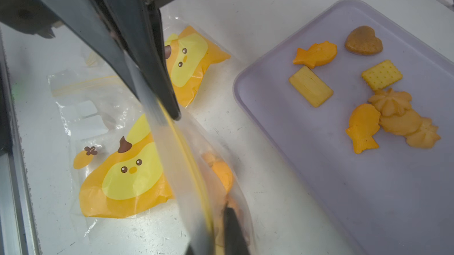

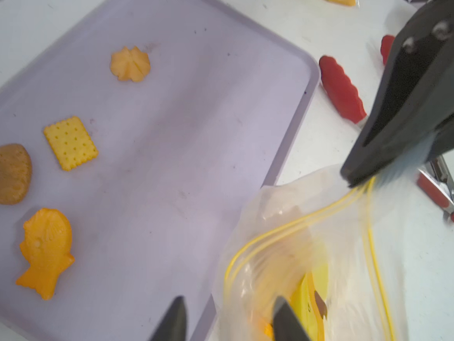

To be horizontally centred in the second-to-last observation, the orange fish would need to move left.
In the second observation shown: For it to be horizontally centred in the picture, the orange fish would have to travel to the right.
